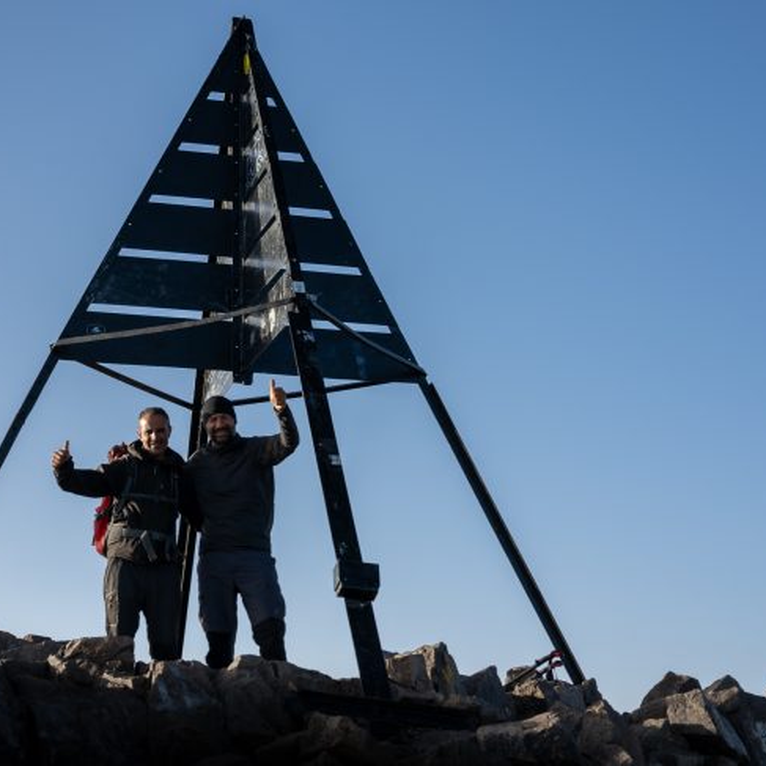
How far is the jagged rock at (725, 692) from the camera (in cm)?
923.4
